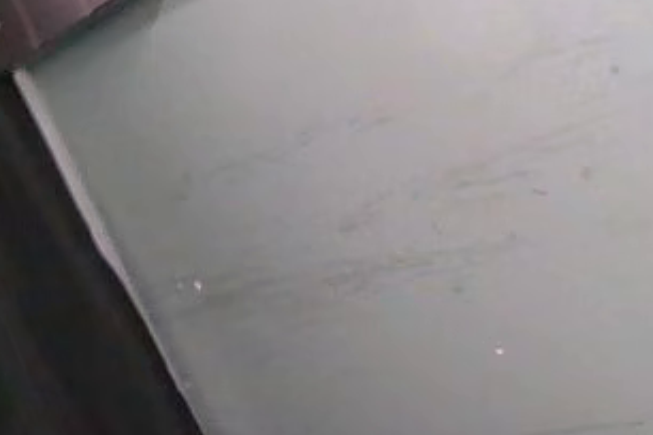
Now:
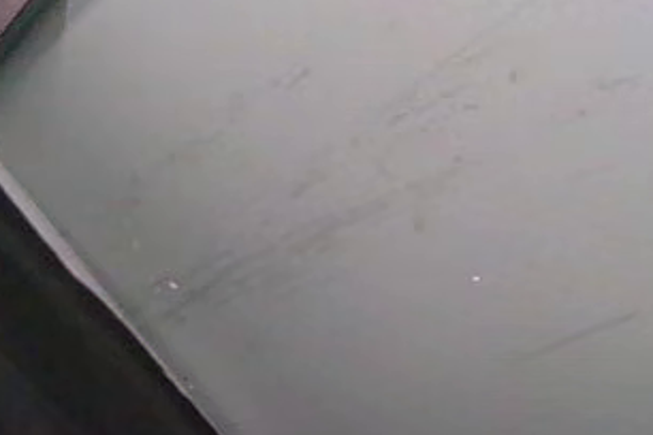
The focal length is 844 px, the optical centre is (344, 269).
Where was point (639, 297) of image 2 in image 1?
[651, 408]
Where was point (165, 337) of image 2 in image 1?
[174, 333]
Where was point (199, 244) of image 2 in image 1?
[233, 253]
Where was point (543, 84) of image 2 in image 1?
[612, 188]
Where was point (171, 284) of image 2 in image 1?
[196, 284]
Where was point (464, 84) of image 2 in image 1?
[535, 169]
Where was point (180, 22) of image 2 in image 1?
[273, 41]
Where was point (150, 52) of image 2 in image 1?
[236, 61]
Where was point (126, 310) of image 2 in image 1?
[143, 297]
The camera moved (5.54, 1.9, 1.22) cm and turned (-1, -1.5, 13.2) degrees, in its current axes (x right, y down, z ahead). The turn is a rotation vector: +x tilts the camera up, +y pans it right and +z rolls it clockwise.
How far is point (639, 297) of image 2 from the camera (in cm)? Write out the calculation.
Match in image 1: (651, 408)
Lens distortion: small
Corrected for the turn = (651, 408) rotated by (1, 1.5, -13.2) degrees = (698, 318)
Disparity in x = 698 - 639 = 59 px
Pixels from centre = 698 - 344 = 354 px
Depth = (focal length × move right - pixels from centre × move ahead) / disparity = (844 × 5.54 - 354 × 1.22) / 59 = (4675.76 - 431.88) / 59 = 4243.88 / 59 = 71.9 cm
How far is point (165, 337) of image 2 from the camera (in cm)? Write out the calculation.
Match in image 1: (174, 333)
Lens distortion: small
Corrected for the turn = (174, 333) rotated by (1, 1.5, -13.2) degrees = (214, 352)
Disparity in x = 214 - 165 = 49 px
Pixels from centre = 214 - 344 = -130 px
Depth = (focal length × move right - pixels from centre × move ahead) / disparity = (844 × 5.54 - (-130) × 1.22) / 49 = (4675.76 - (-158.6)) / 49 = 4834.36 / 49 = 98.7 cm
